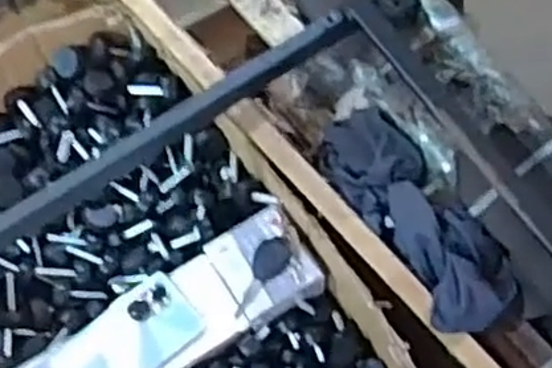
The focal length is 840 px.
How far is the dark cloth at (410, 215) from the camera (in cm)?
70.6
